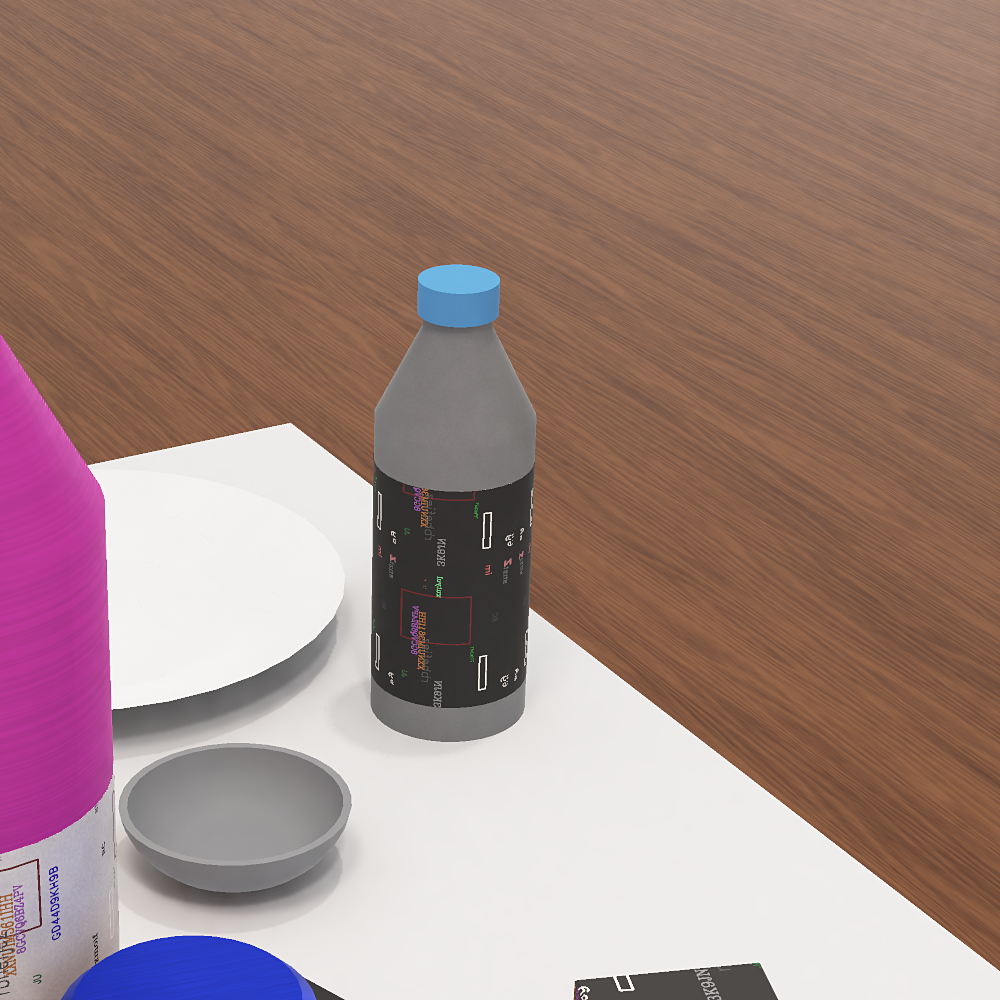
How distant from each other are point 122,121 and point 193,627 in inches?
135.15

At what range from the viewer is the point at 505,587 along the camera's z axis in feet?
3.401

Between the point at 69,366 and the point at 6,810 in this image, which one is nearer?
the point at 6,810

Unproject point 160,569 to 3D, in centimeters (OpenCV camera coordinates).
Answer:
(-14.4, 2.9, 117.1)

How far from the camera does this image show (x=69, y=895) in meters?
0.714

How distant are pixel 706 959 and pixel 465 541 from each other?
185mm

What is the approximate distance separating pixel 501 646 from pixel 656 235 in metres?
3.042

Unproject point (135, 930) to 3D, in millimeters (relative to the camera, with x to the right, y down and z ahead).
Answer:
(-124, 146, 936)

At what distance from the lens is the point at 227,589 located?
115.5cm

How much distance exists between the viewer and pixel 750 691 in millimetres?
2818

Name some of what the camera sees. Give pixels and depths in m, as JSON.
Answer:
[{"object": "bowl", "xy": [235, 815], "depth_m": 0.995}]

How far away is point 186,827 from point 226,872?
2.32 inches

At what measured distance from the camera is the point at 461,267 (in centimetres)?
101.8

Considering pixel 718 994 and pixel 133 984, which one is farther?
pixel 718 994

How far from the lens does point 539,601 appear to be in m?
2.984

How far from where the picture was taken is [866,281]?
3902 millimetres

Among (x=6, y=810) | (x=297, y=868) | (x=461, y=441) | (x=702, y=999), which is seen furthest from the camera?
(x=461, y=441)

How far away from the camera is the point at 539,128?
449.3 cm
